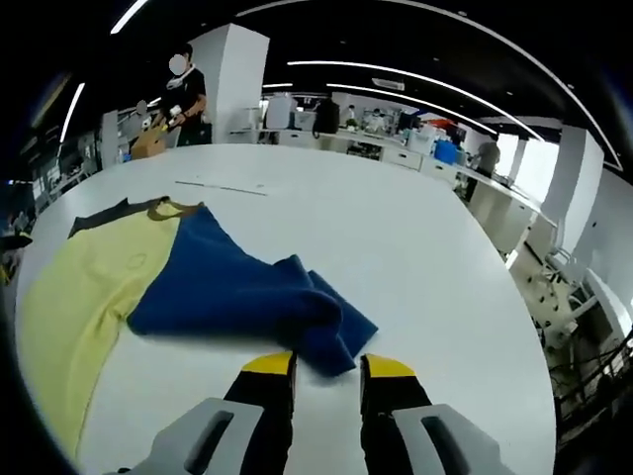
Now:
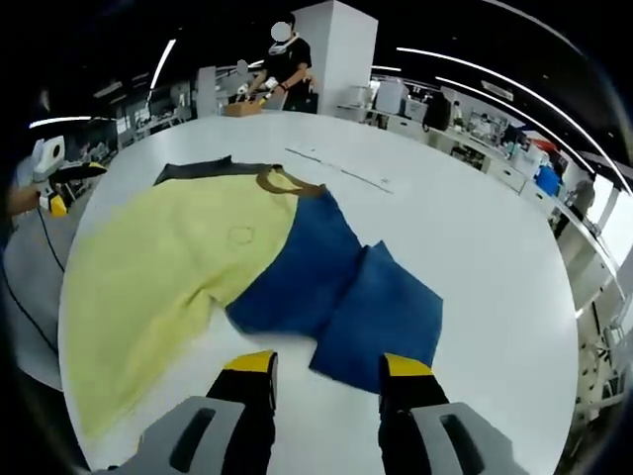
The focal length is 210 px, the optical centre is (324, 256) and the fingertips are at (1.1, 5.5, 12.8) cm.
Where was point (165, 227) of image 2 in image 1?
[79, 269]
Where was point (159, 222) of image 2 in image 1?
[74, 267]
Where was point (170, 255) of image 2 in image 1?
[85, 292]
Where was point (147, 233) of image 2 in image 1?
[67, 278]
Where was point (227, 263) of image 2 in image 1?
[127, 285]
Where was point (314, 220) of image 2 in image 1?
[194, 233]
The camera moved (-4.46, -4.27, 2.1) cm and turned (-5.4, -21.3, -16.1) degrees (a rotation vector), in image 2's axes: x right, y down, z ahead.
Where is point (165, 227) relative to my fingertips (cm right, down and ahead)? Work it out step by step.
In image 1: (79, 269)
Lens distortion: too large to triangulate
Depth by eye: about 21.2 cm
Right of the camera: about -20.5 cm
Down from the camera: about -3.8 cm
Offset = (right, down, depth) - fingertips = (-20.5, -3.8, 21.2) - (1.1, 5.5, 12.8) = (-21.6, -9.3, 8.4) cm
Would closing now pinch that exact spot? no
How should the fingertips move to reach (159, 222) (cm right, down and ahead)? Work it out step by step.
In image 1: (74, 267)
Lens distortion: too large to triangulate
Depth by eye: about 21.5 cm
Right of the camera: about -22.1 cm
Down from the camera: about -4.6 cm
Offset = (right, down, depth) - fingertips = (-22.1, -4.6, 21.5) - (1.1, 5.5, 12.8) = (-23.2, -10.1, 8.7) cm
Would closing now pinch that exact spot? no
